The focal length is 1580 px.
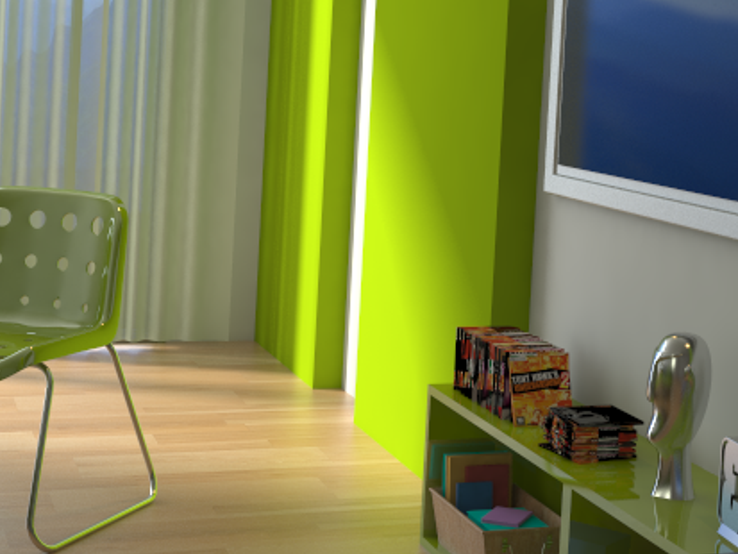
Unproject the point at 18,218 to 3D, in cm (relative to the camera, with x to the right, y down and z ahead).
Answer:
(-88, -15, 414)

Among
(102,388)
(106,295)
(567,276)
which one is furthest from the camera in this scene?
(102,388)

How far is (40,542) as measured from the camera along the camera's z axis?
366 cm

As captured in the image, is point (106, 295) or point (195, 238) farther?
point (195, 238)

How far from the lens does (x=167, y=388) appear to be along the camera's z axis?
5.41 m

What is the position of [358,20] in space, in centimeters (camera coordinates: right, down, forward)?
(-4, -86, 533)

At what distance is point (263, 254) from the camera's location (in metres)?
6.20

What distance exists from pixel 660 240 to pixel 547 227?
0.59 meters

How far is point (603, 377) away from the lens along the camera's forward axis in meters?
3.52

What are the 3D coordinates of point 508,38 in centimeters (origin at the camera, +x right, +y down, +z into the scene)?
(34, -58, 380)

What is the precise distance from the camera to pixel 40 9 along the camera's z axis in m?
5.77

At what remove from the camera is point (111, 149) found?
19.5 feet

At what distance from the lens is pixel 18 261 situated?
13.6 feet

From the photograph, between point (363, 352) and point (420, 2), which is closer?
point (420, 2)

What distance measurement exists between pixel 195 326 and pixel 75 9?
126cm

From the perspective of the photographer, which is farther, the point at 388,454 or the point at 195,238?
the point at 195,238

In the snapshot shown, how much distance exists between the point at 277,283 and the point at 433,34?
186 cm

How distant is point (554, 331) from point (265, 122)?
267cm

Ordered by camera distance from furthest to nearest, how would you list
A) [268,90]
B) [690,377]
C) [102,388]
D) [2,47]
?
[268,90] → [2,47] → [102,388] → [690,377]

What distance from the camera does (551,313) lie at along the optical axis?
379 centimetres

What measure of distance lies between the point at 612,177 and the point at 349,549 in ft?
3.52

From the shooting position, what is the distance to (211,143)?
6.03 metres

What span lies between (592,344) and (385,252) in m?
1.25
